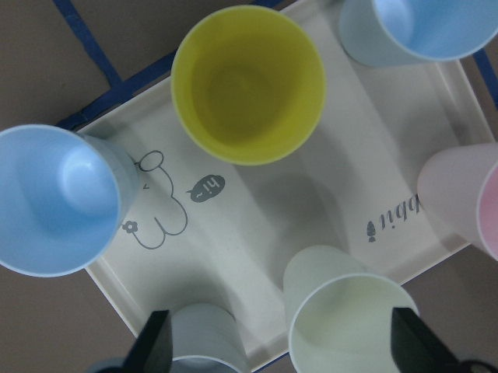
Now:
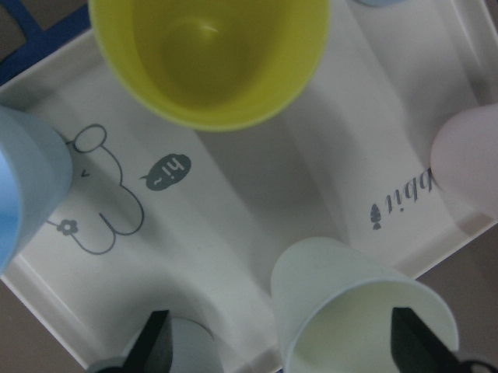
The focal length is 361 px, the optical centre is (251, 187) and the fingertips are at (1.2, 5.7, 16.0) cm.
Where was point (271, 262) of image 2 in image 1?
[284, 263]
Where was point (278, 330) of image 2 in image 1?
[287, 318]
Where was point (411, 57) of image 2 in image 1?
[402, 106]
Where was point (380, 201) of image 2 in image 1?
[375, 219]
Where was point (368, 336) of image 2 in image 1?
[356, 324]
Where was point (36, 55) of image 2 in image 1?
[117, 99]
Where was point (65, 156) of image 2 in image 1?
[134, 173]
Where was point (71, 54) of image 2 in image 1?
[142, 99]
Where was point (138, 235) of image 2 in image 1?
[182, 236]
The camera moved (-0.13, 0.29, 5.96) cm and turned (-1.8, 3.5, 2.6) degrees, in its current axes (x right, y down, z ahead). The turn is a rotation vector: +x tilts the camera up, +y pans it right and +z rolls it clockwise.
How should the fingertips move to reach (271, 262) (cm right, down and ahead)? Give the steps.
Same point in image 1: (284, 263)
Lens distortion: small
Corrected for the turn = (284, 263) rotated by (1.8, -3.5, -2.6) degrees = (265, 250)
Parallax in y = 250 - 262 = -12 px
Pixels from centre = 250 - 187 = 63 px
Depth = (focal length × move down - pixels from centre × move ahead) / parallax = (361 × 0.29 - 63 × 5.96) / (-12) = (104.69 - 375.48) / (-12) = -270.79 / (-12) = 22.6 cm
Right of the camera = (x - centre x) × depth / focal length = (271 - 251) × 22.6 / 361 = 1.3 cm
Down from the camera = (y - centre y) × depth / focal length = (262 - 187) × 22.6 / 361 = 4.7 cm
From the fingertips = (right, down, depth) - fingertips = (1.3, 4.7, 22.6) - (1.2, 5.7, 16.0) = (0.1, -1.0, 6.6) cm
Would the fingertips close on that exact spot? no
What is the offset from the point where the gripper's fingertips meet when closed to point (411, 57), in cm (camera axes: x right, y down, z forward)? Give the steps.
Same point in image 1: (402, 106)
Lens distortion: small
Corrected for the turn = (402, 106) rotated by (1.8, -3.5, -2.6) degrees = (374, 90)
Parallax in x = 374 - 411 = -37 px
Pixels from centre = 374 - 251 = 123 px
Depth = (focal length × move right - pixels from centre × move ahead) / parallax = (361 × (-0.13) - 123 × 5.96) / (-37) = (-46.93 - 733.08) / (-37) = -780.01 / (-37) = 21.1 cm
Right of the camera = (x - centre x) × depth / focal length = (411 - 251) × 21.1 / 361 = 9.4 cm
Down from the camera = (y - centre y) × depth / focal length = (57 - 187) × 21.1 / 361 = -7.6 cm
From the fingertips = (right, down, depth) - fingertips = (9.4, -7.6, 21.1) - (1.2, 5.7, 16.0) = (8.2, -13.3, 5.1) cm
Would the fingertips close on that exact spot? no
